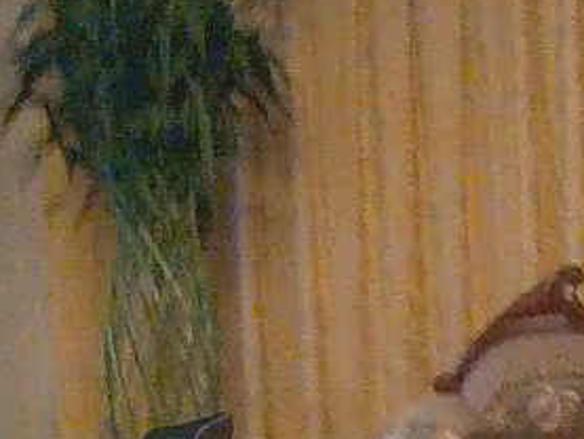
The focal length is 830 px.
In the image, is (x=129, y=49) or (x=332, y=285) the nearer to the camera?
(x=129, y=49)

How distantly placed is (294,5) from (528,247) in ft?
3.55

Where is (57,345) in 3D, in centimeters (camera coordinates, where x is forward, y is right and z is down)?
(300.2, -80.8, 43.9)

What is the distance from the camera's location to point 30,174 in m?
2.83

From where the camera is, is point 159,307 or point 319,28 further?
point 319,28

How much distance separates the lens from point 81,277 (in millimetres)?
2971

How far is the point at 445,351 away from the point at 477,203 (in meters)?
0.48

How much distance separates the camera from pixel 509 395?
1.75m

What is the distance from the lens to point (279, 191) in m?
2.74

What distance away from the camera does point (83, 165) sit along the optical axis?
86.49 inches

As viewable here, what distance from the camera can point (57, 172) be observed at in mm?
2933

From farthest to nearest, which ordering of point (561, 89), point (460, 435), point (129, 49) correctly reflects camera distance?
1. point (561, 89)
2. point (129, 49)
3. point (460, 435)

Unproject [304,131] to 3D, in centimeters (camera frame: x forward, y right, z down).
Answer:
(271.5, 4.6, -28.3)

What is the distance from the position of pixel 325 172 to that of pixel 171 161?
2.303 ft

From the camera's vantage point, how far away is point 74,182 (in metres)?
2.92

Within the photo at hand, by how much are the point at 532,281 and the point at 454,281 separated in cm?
25.2

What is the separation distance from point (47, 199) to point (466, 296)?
1.49 meters

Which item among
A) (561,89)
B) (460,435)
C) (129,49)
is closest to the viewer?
(460,435)

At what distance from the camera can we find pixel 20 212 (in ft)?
9.57

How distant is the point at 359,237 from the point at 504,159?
52.7 cm

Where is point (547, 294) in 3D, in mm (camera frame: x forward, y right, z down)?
(1948, 615, 180)

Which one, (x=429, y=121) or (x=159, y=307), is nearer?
(x=159, y=307)

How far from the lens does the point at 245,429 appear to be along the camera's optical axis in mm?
2650
